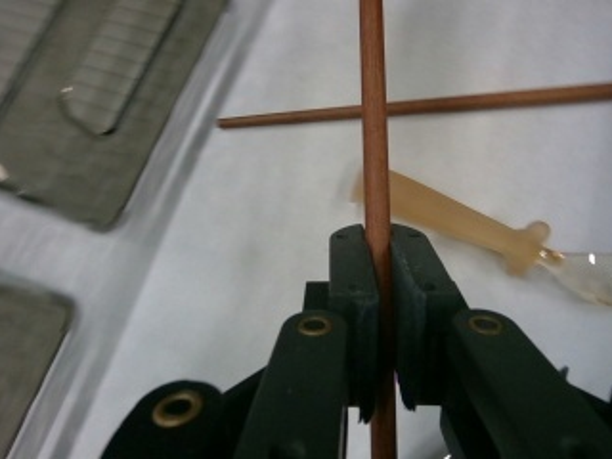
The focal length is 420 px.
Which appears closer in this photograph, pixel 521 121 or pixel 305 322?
pixel 305 322

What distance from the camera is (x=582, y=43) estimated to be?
0.19 m

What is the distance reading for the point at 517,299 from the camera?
16.6cm

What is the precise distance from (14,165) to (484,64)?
20.3cm

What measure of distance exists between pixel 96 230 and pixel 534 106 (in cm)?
21.8

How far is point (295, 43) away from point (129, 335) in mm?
166

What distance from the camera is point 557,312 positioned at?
162mm

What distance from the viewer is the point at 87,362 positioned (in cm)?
19.0

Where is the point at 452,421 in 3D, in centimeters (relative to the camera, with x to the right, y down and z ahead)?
(2.5, 3.3, 6.9)

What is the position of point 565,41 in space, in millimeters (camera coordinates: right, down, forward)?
(129, -94, 195)

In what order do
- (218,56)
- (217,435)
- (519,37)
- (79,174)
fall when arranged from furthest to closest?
(218,56) → (519,37) → (79,174) → (217,435)

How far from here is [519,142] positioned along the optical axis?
18.5 cm

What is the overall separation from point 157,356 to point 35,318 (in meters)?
0.05

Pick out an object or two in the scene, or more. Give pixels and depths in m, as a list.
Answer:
- thin brown chopstick (375,115): 0.097 m
- translucent amber spoon (469,230): 0.166 m

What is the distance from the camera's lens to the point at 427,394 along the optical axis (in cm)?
7.5

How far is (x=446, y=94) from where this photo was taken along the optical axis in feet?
0.65

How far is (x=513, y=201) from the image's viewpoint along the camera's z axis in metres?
0.18
